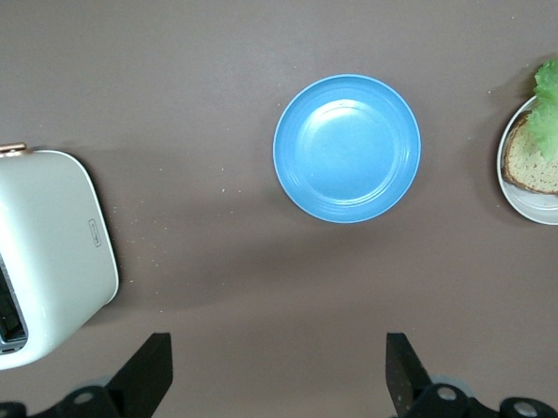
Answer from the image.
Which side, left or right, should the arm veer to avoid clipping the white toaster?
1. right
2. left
1
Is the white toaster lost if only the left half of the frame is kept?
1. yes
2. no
2
